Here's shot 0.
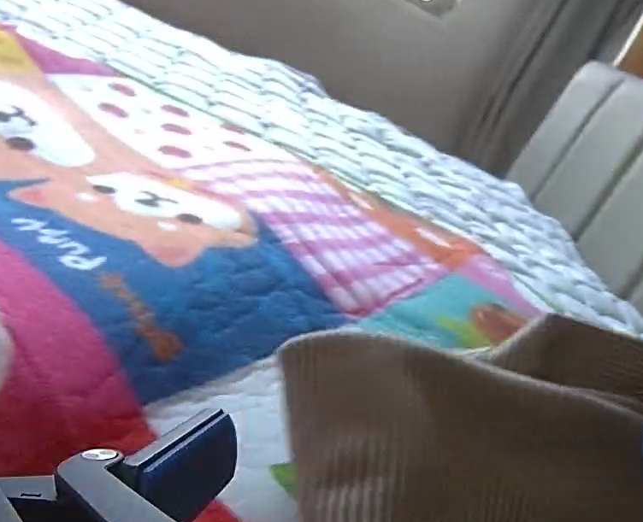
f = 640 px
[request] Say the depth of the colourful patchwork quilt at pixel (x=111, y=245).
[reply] 31 centimetres
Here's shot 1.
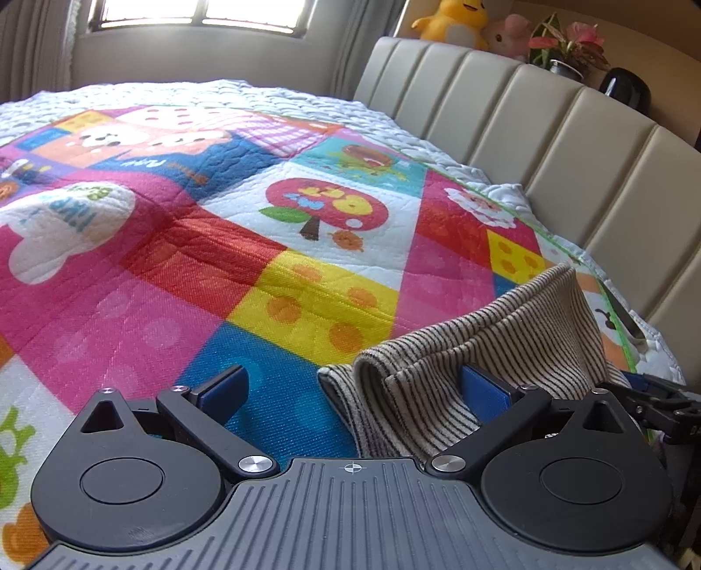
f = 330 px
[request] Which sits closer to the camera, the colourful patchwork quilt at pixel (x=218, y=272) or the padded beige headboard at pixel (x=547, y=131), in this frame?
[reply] the colourful patchwork quilt
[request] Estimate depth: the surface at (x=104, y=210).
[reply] 19 centimetres
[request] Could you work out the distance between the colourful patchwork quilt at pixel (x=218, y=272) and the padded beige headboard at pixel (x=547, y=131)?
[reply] 67 centimetres
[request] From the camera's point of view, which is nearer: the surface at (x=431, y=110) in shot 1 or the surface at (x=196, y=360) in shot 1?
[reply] the surface at (x=196, y=360) in shot 1
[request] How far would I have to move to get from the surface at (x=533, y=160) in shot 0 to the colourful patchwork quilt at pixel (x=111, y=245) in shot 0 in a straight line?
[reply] 104 centimetres
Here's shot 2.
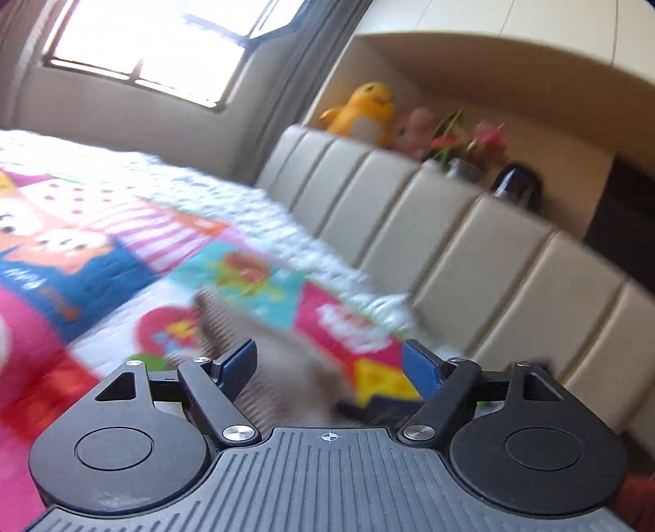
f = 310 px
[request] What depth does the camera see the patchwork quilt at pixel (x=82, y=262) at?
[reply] 25 centimetres
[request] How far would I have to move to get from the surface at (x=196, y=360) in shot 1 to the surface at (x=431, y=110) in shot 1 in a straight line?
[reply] 91 centimetres
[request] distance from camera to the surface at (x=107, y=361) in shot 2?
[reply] 19 centimetres
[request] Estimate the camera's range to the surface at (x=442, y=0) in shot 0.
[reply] 190 centimetres
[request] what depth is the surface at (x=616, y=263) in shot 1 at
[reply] 44 centimetres
